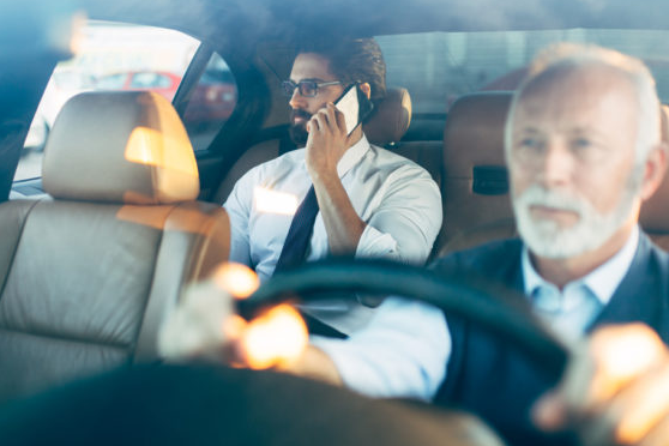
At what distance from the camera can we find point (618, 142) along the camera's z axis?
0.83m

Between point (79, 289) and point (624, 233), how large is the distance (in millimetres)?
1284

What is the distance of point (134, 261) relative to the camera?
1600 mm

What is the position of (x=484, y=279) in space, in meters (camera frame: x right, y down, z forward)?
(0.20, 0.08, 0.86)

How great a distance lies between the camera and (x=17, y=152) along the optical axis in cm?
212

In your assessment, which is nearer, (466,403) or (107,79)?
(466,403)

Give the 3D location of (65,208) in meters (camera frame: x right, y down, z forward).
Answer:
(-0.70, -0.04, 1.72)

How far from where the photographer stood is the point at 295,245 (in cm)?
179

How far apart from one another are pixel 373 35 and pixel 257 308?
3.11 feet

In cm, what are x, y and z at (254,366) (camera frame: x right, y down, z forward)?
(-10, 19, 85)

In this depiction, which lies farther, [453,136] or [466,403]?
[453,136]

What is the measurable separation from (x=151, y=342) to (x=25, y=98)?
3.23 feet

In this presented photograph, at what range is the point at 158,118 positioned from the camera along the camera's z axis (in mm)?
1646

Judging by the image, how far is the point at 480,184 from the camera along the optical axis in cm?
136

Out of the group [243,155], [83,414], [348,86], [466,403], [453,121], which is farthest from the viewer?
[243,155]

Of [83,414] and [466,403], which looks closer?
[83,414]

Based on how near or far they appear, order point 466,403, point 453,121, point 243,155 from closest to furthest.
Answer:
point 466,403 → point 453,121 → point 243,155

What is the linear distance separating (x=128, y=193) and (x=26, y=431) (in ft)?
3.36

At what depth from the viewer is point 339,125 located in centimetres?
181

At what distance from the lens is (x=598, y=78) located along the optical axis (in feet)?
2.84

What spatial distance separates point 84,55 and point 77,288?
65cm

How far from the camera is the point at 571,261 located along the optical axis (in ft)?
2.88

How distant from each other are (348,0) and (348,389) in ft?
2.90
